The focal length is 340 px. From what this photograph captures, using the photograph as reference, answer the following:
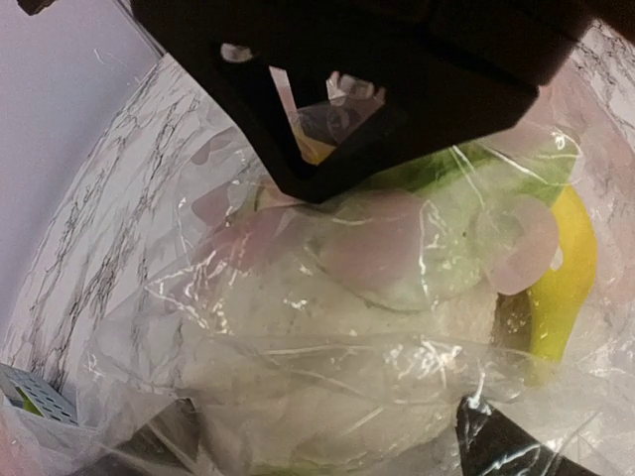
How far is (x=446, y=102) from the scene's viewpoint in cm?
4.2

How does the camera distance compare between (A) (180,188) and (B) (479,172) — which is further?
(A) (180,188)

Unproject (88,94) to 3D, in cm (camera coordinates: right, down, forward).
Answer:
(-37.6, -24.1, 41.0)

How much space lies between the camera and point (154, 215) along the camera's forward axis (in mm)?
254

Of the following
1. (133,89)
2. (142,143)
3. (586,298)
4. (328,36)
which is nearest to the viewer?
(328,36)

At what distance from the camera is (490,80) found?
0.123ft

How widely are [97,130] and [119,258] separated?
1.094 ft

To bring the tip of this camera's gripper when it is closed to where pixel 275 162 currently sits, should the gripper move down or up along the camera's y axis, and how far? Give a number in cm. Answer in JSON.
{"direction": "up", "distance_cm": 7.5}

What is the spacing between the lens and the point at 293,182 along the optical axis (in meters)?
0.092

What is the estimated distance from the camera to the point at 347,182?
0.084 metres

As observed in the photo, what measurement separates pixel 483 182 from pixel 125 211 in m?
0.299

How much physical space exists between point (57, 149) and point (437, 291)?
54.3cm

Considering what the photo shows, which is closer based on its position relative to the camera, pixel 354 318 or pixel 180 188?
pixel 354 318

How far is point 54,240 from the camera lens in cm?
33.0

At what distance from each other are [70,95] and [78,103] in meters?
0.020

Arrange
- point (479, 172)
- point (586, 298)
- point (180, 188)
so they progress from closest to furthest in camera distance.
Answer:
point (479, 172) < point (586, 298) < point (180, 188)

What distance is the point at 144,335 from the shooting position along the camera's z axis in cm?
19.7

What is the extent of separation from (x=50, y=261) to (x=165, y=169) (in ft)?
0.676

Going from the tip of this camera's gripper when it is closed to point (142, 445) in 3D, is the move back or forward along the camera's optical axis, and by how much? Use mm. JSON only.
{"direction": "back", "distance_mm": 30}

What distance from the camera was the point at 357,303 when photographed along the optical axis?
3.84 inches

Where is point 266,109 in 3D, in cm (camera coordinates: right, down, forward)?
(-1.3, -3.1, 7.1)

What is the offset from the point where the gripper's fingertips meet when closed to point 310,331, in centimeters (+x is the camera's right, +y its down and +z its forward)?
(-0.5, -2.6, 0.9)

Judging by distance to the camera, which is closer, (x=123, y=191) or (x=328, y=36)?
(x=328, y=36)

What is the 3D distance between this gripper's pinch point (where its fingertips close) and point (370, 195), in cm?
6.9

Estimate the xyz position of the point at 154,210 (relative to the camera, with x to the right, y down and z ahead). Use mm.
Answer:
(-143, -29, 258)

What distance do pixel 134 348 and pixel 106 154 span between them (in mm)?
303

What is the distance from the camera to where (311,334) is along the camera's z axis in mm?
101
